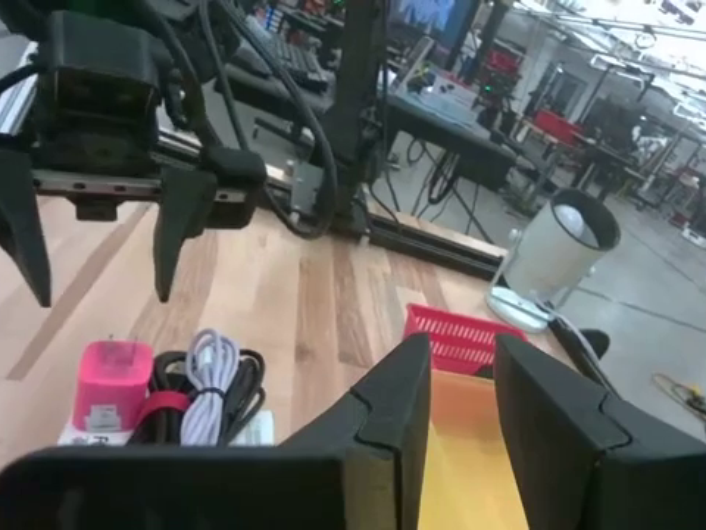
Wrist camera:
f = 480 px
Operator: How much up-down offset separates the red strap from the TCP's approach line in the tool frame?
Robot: 10.9 centimetres down
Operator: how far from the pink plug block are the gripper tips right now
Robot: 23.8 centimetres
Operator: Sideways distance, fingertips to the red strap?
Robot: 15.5 centimetres to the left
